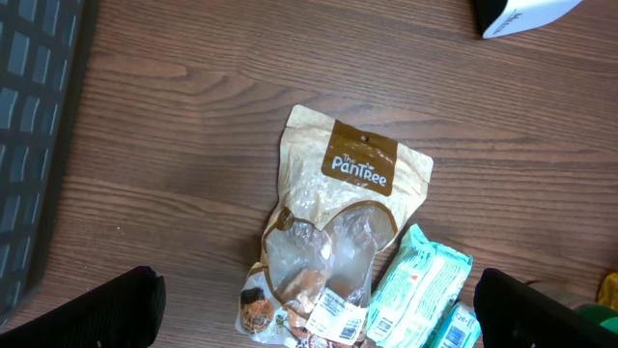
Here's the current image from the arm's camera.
Which way should the gripper move sideways to bump into the white barcode scanner, left or right, from the camera's view?
right
A curtain is lowered over the photo from its top edge. Which of the white barcode scanner or the teal packet @ [428, 272] gets covered first?
the white barcode scanner
